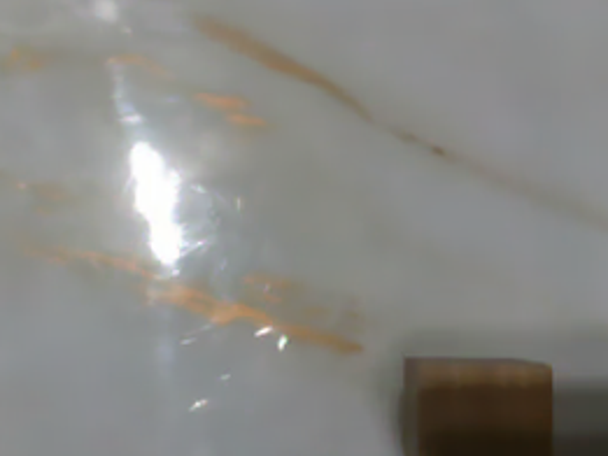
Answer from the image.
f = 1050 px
Please estimate how far the surface at (3, 410) lies from the surface at (185, 271).
(A) 3 centimeters (B) 6 centimeters
B
Please estimate how far the surface at (185, 266) lies from the surface at (92, 319).
(A) 1 centimeter (B) 6 centimeters (C) 12 centimeters (D) 3 centimeters
D
Please estimate how far the surface at (164, 410) lies from the surface at (522, 445).
(A) 9 centimeters (B) 6 centimeters
A
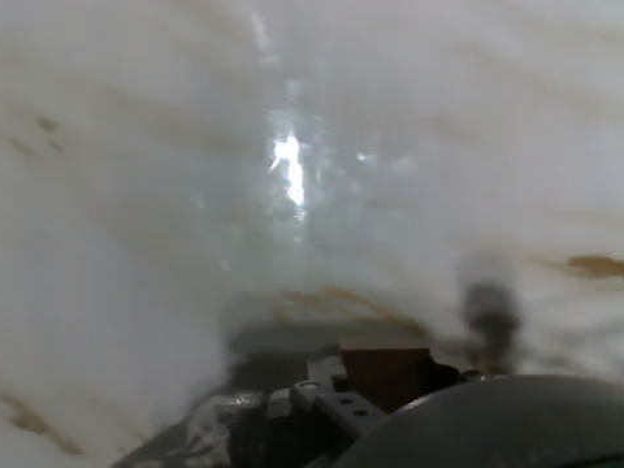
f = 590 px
Please estimate how far the surface at (359, 73) lies from the surface at (416, 246).
(A) 9 centimeters (B) 5 centimeters
A
Please estimate how far the surface at (365, 160) lies from the surface at (523, 206).
(A) 1 centimeter (B) 2 centimeters (C) 4 centimeters (D) 8 centimeters
D
Please estimate how far the surface at (24, 307) lies from the surface at (56, 161).
(A) 4 centimeters (B) 1 centimeter (C) 2 centimeters (D) 7 centimeters
D
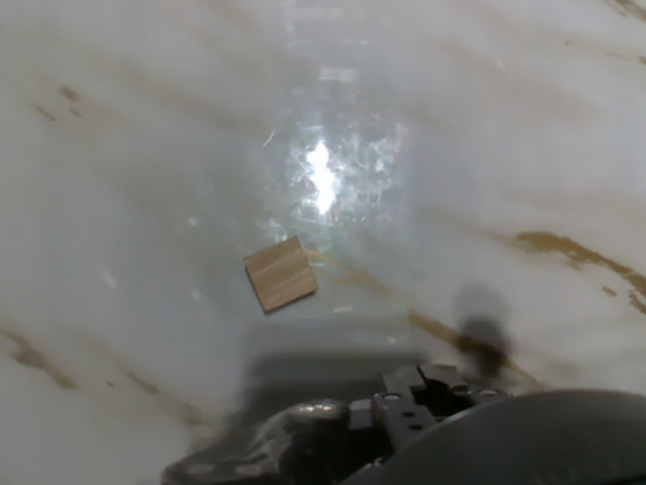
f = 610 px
Please estimate how far the surface at (112, 377) lies from the surface at (168, 248).
(A) 5 centimeters (B) 8 centimeters
B
Please estimate how far the surface at (456, 196) lies from the surface at (232, 194).
(A) 26 centimeters (B) 12 centimeters
B
Please estimate how far the surface at (220, 128) lies from the surface at (483, 49).
(A) 29 centimeters (B) 15 centimeters (C) 104 centimeters (D) 55 centimeters
B
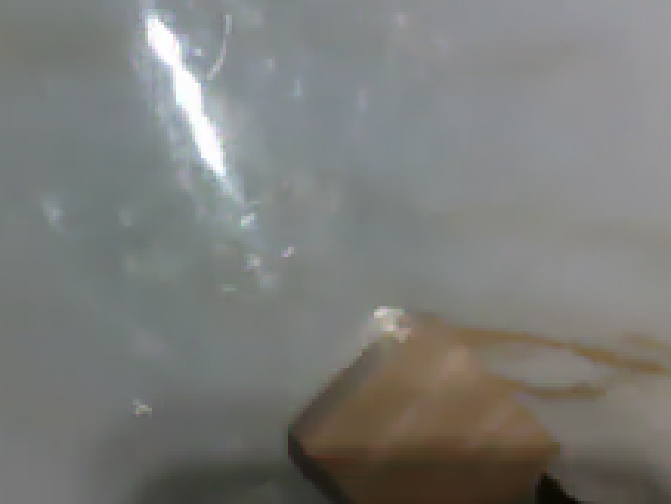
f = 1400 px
Please estimate how far the surface at (332, 298) lies from the surface at (248, 347).
(A) 2 centimeters (B) 3 centimeters
A
Please estimate how far the surface at (205, 17) lies from the surface at (539, 258).
(A) 8 centimeters (B) 17 centimeters
A
Please estimate how far the surface at (582, 242) lies from the surface at (81, 391).
(A) 11 centimeters (B) 22 centimeters (C) 8 centimeters (D) 15 centimeters
A
